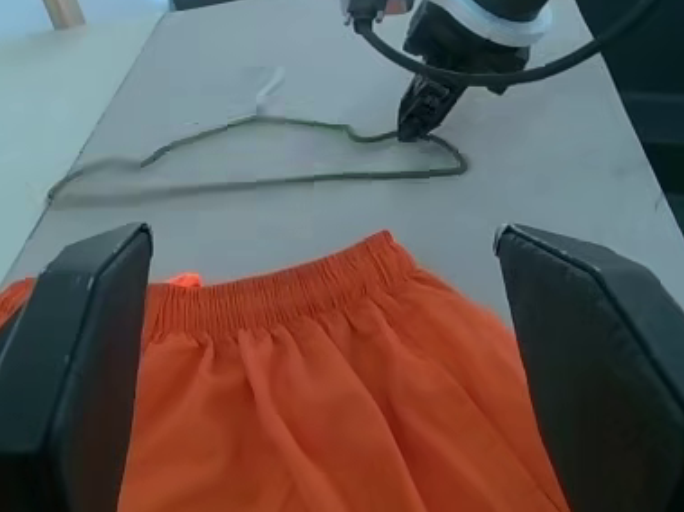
the point at 378,210 observed depth: 423 millimeters.
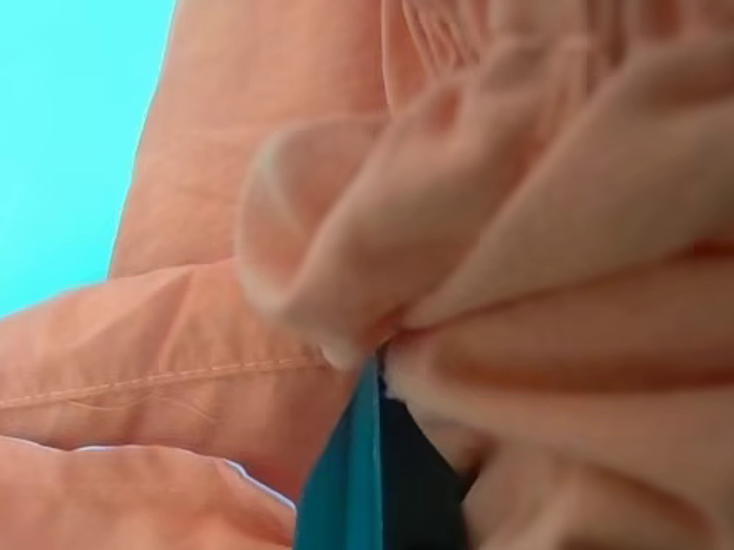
the shorts located at 591,249 observed depth: 66 millimeters.
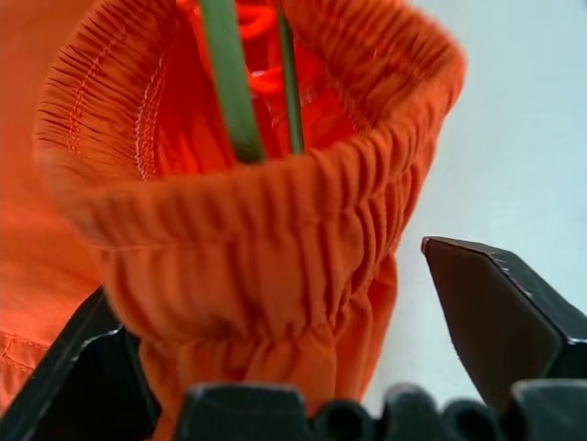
the point at 155,383 observed depth: 62 millimeters.
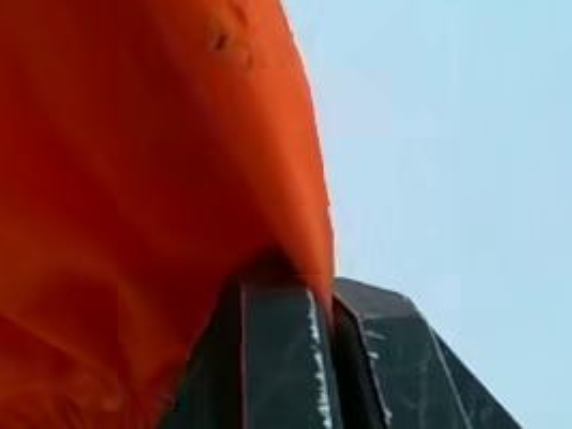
the point at 16,116 observed depth: 93 millimeters.
